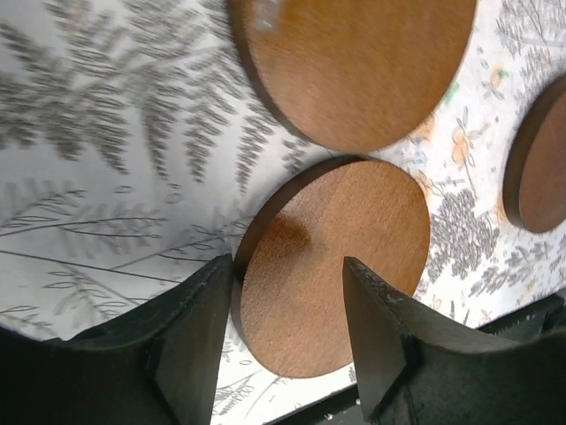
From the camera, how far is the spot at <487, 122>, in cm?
20.9

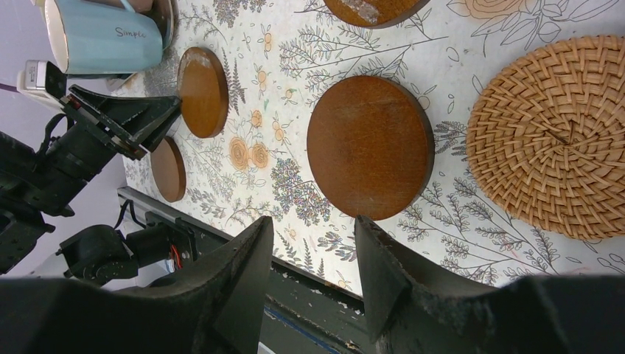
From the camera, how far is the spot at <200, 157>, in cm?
44.3

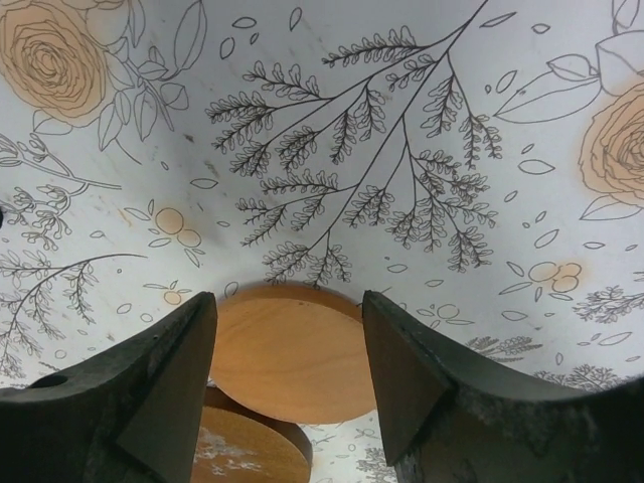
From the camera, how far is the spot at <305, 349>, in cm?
18.7

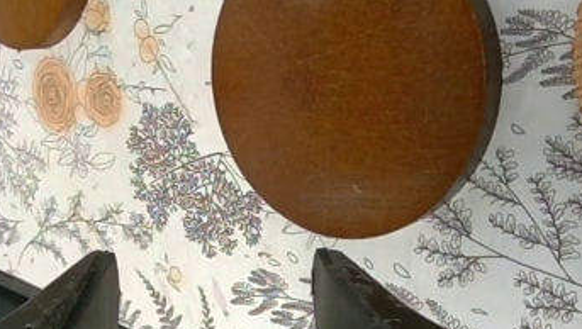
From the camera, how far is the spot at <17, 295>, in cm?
42.8

